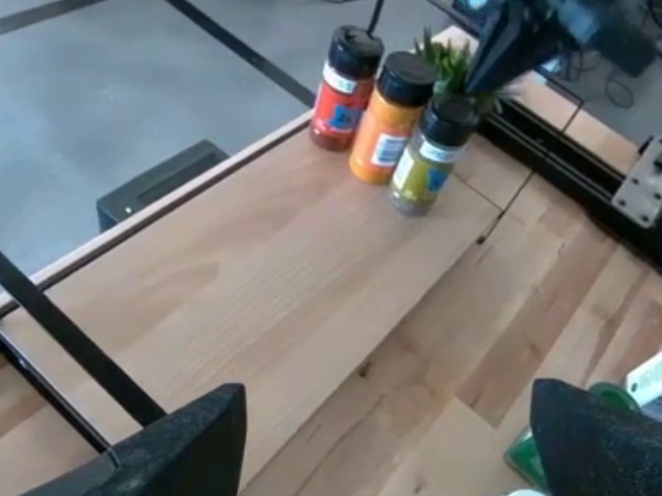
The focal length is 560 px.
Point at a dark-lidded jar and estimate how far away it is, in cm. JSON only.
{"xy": [452, 115], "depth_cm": 43.1}
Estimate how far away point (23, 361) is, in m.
0.363
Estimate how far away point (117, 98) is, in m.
1.680
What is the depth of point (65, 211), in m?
1.425
